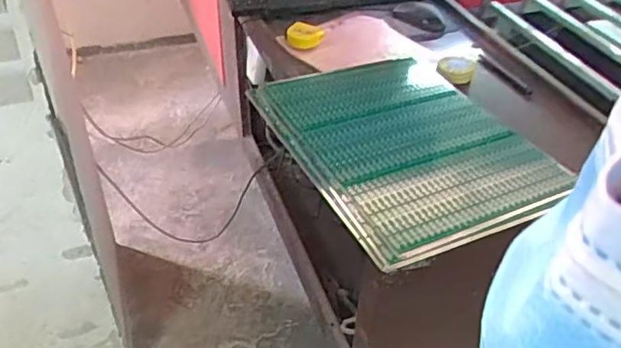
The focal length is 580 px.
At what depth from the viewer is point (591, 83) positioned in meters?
1.074

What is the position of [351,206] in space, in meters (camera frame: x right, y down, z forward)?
(0.051, 0.041, 0.721)

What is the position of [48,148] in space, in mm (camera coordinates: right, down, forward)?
(-468, -46, 1029)

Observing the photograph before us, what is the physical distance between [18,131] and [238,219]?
110.3cm

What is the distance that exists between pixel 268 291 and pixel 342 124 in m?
1.041

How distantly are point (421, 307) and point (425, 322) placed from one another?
5.0 centimetres

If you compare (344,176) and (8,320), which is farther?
(8,320)

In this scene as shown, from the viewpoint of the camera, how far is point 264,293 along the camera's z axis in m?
1.781

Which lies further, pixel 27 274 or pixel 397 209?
pixel 27 274

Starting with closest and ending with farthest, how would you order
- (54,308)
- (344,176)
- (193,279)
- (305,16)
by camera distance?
1. (344,176)
2. (305,16)
3. (54,308)
4. (193,279)

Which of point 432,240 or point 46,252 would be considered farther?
point 46,252

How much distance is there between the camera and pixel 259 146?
1552 mm

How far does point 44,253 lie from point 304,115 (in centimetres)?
66.9

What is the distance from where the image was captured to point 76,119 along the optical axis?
6.195ft

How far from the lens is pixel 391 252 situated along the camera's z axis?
660mm

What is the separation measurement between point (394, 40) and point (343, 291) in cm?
50.9

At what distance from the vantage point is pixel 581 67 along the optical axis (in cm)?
107.4

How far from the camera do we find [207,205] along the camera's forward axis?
2166 mm

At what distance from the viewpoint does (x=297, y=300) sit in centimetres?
175.2

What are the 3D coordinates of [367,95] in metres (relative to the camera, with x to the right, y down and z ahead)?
(0.091, -0.125, 0.914)

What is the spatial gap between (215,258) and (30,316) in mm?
702

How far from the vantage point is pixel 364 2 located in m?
1.181

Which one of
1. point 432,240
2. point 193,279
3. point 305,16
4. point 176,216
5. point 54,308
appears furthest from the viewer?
point 176,216
